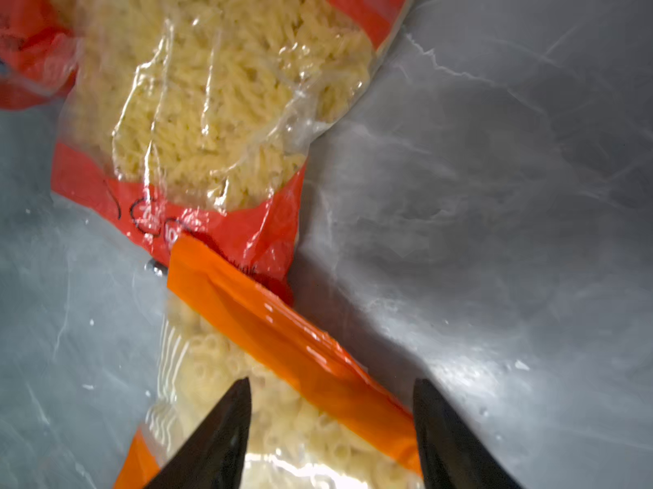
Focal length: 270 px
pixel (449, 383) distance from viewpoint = 5.4 in
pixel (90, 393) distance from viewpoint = 8.7 in
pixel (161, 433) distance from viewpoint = 6.3 in
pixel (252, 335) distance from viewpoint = 5.1 in
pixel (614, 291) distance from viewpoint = 4.5 in
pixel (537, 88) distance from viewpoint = 4.5 in
